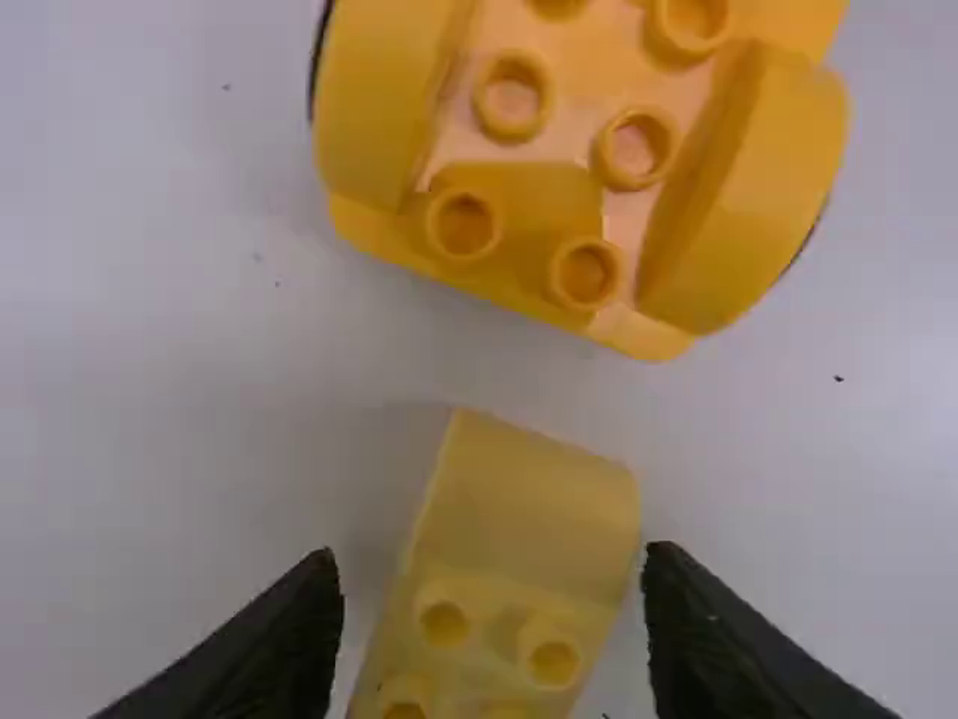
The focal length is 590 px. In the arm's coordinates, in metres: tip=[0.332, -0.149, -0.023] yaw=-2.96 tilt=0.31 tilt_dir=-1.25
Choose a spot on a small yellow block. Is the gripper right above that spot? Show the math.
Small yellow block: pixel (526, 516)
Where the gripper would land: (494, 577)
Gap right in the picture: about 0.005 m
Gap up in the picture: about 0.013 m
Picture right, in the arm's axes = (cos(yaw), sin(yaw)) = (cos(-2.96), sin(-2.96)) = (-0.984, -0.181)
Picture up, in the arm's axes = (-sin(yaw), cos(yaw)) = (0.181, -0.984)
Move = gap right * picture right + gap up * picture up = 0.005 * (-0.984, -0.181) + 0.013 * (0.181, -0.984) = (-0.003, -0.014) m
New position = tip + move = (0.332, -0.149) + (-0.003, -0.014) = (0.329, -0.163) m
Distance to move = sqrt((-0.003)^2 + (-0.014)^2) = 0.014 m
Lined up (within 0.02 m)? 0.014 < 0.02, so yes
